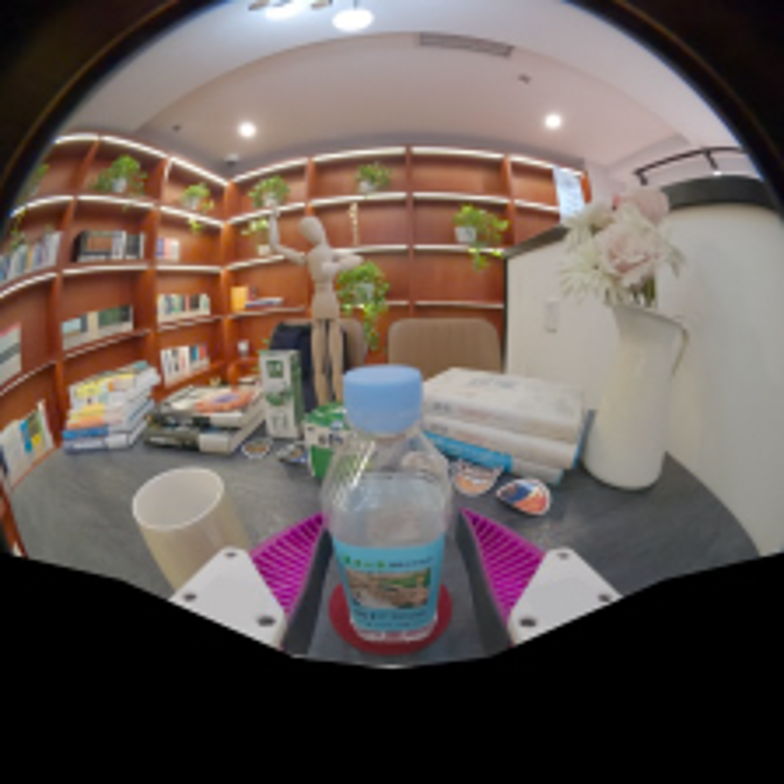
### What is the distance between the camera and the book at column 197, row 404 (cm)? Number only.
47.7

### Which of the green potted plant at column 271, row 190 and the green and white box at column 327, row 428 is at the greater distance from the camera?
green potted plant

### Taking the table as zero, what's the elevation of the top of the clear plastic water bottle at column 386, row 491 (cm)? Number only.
17.5

